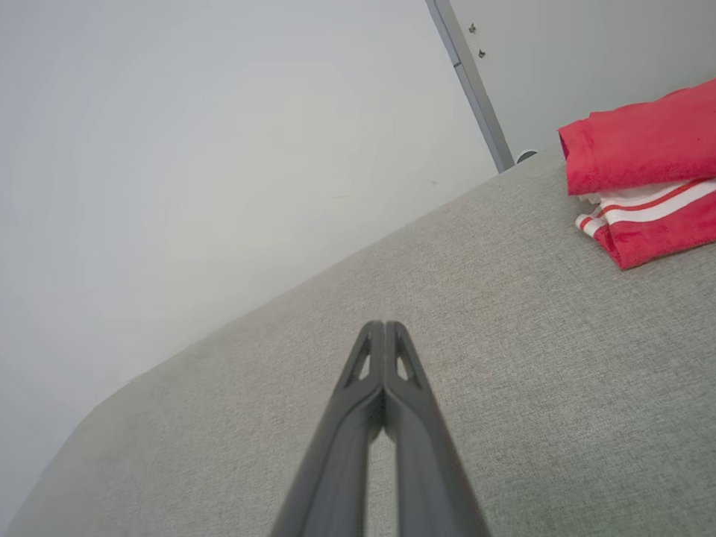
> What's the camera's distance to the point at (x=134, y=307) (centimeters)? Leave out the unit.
79.3
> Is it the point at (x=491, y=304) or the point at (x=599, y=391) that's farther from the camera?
point at (x=491, y=304)
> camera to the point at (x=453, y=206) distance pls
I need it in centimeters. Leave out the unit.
41.1
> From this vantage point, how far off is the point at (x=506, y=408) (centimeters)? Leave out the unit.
18.5
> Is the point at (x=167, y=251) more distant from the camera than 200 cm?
no
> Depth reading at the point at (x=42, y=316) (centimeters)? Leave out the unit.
80.5
